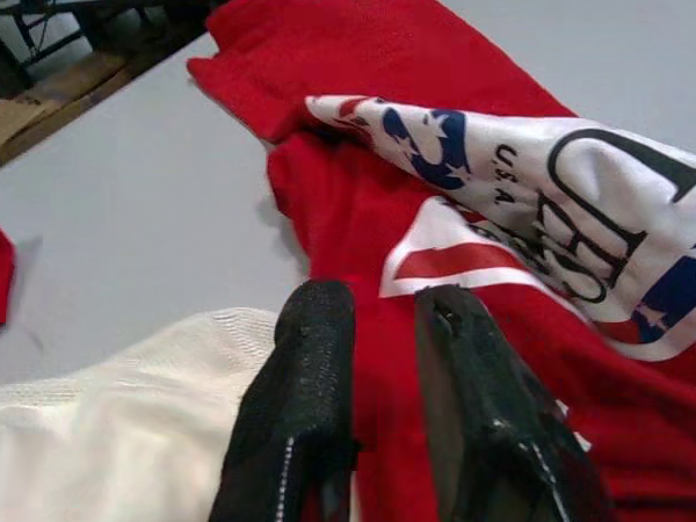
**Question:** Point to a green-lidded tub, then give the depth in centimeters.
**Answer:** No green-lidded tub in view, so I can't say.

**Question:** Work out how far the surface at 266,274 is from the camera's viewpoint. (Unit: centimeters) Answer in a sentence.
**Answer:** The surface at 266,274 sits 24.5 centimeters from the camera.

